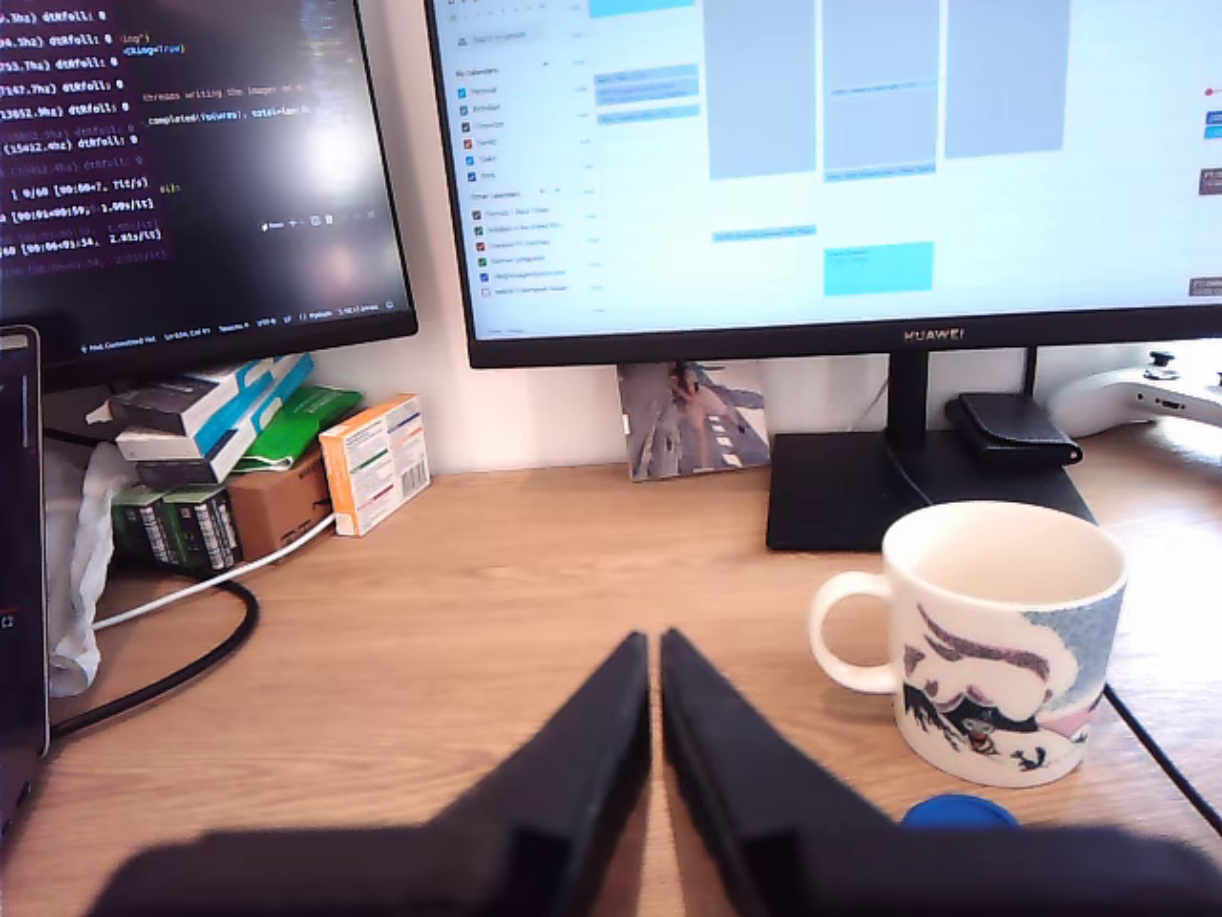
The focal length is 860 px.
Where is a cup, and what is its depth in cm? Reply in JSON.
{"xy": [993, 642], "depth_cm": 29.7}
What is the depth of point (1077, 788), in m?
0.319
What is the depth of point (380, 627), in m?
0.468
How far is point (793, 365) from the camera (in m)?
0.635
